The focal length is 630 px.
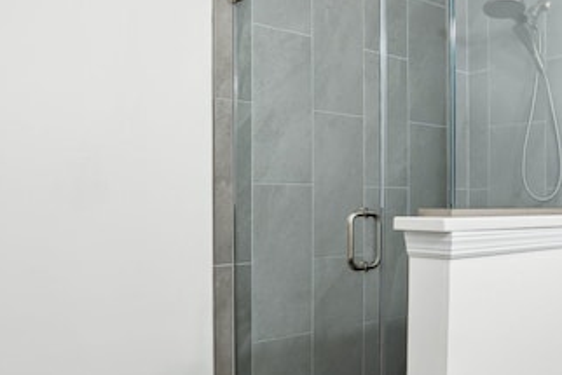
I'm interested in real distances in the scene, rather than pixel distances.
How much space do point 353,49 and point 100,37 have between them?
30.7 inches

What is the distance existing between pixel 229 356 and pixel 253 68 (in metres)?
1.04

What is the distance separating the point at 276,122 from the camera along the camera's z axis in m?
2.12

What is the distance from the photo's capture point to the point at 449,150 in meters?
1.54

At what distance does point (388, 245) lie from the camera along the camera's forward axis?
170 cm

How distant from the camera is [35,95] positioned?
183 cm

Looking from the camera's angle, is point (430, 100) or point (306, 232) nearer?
point (430, 100)

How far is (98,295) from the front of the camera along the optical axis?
6.38ft

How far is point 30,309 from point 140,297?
1.16 feet

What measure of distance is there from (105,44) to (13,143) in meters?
0.43

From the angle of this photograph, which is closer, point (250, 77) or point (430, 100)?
point (430, 100)

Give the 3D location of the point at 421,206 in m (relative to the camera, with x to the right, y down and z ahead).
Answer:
(0.36, 0.05, 1.63)

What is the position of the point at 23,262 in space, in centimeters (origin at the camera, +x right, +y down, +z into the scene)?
(-75, 22, 180)

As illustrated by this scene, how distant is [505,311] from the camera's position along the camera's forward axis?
1.55 m

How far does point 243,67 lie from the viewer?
2259 mm

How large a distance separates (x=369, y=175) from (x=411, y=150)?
0.16 meters

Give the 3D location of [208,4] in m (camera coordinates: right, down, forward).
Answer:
(-0.25, -0.64, 2.23)

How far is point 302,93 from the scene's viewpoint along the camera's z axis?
6.64 feet

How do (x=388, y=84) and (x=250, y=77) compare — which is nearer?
(x=388, y=84)

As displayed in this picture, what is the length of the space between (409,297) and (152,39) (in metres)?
1.19

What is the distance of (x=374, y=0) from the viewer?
1752 millimetres
